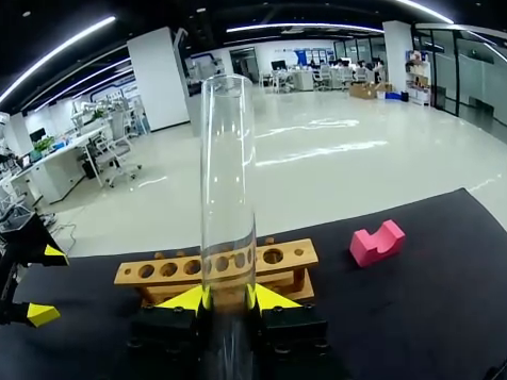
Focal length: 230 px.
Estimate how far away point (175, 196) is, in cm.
224.2
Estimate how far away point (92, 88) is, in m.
4.769
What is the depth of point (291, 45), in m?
5.339
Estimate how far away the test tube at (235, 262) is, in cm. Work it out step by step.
Physical size ≈ 2.1 cm
Endpoints: (202, 262), (254, 262)
Apparent size = 254 - 202 = 52 px
Distance from the camera = focal length · physical size / apparent size = 230 · 2.1 / 52 = 9.3 cm
